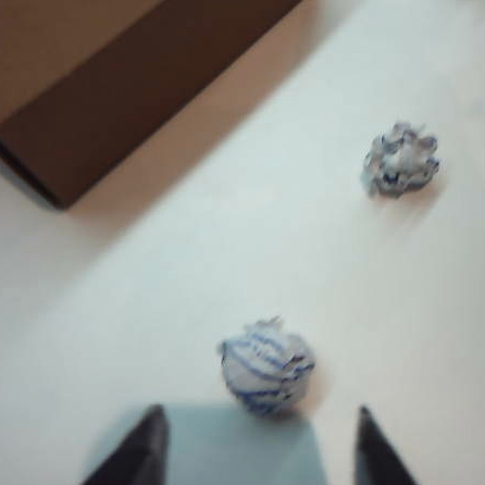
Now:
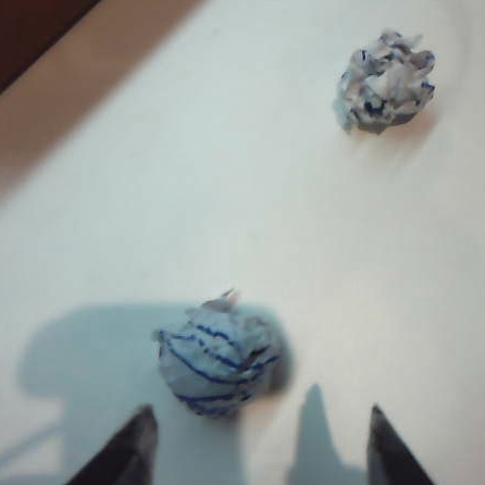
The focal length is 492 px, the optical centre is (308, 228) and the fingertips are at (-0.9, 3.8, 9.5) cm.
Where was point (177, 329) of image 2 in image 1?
[237, 338]
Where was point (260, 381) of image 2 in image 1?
[300, 383]
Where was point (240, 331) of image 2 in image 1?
[285, 340]
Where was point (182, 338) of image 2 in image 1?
[240, 344]
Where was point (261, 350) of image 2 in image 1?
[301, 357]
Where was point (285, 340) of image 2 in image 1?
[320, 360]
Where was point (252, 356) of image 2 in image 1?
[294, 361]
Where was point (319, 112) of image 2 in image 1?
[348, 183]
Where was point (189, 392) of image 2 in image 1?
[244, 387]
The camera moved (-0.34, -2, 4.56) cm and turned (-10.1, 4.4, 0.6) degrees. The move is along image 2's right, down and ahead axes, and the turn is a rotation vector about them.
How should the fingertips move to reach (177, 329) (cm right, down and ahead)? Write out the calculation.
Same point in image 1: (237, 338)
Lens distortion: small
With the camera's turn undone = (237, 338) rotated by (10.1, -4.4, -0.6) degrees = (201, 251)
Parallax in y = 251 - 329 = -78 px
Pixels from centre = 251 - 228 = 23 px
Depth = (focal length × move down - pixels from centre × move ahead) / parallax = (492 × (-2) - 23 × 4.56) / (-78) = (-984 - 104.88) / (-78) = -1088.88 / (-78) = 14.0 cm
Right of the camera = (x - centre x) × depth / focal length = (177 - 308) × 14.0 / 492 = -3.7 cm
Down from the camera = (y - centre y) × depth / focal length = (329 - 228) × 14.0 / 492 = 2.9 cm
From the fingertips = (right, down, depth) - fingertips = (-3.7, 2.9, 14.0) - (-0.9, 3.8, 9.5) = (-2.8, -0.9, 4.5) cm
Between the fingers? no
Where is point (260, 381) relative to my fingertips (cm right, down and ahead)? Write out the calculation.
Same point in image 1: (300, 383)
Lens distortion: small
With the camera's turn undone = (300, 383) rotated by (10.1, -4.4, -0.6) degrees = (264, 292)
Parallax in y = 292 - 381 = -89 px
Pixels from centre = 292 - 228 = 64 px
Depth = (focal length × move down - pixels from centre × move ahead) / parallax = (492 × (-2) - 64 × 4.56) / (-89) = (-984 - 291.84) / (-89) = -1275.84 / (-89) = 14.3 cm
Right of the camera = (x - centre x) × depth / focal length = (260 - 308) × 14.3 / 492 = -1.4 cm
Down from the camera = (y - centre y) × depth / focal length = (381 - 228) × 14.3 / 492 = 4.4 cm
From the fingertips = (right, down, depth) - fingertips = (-1.4, 4.4, 14.3) - (-0.9, 3.8, 9.5) = (-0.5, 0.6, 4.8) cm
Between the fingers? no
